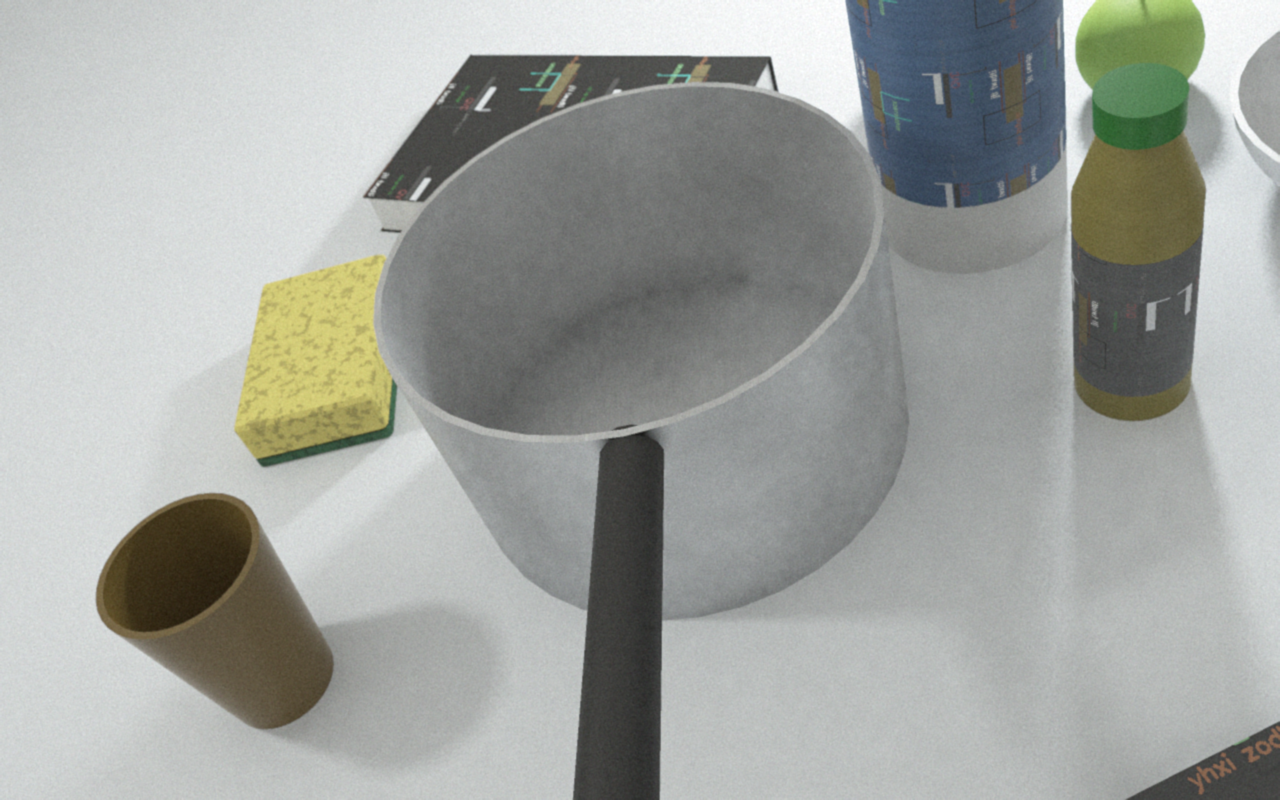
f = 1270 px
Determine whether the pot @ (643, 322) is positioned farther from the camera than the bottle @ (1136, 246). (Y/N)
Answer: Y
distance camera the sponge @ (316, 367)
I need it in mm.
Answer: 616 mm
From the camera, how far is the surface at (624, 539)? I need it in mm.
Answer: 375 mm
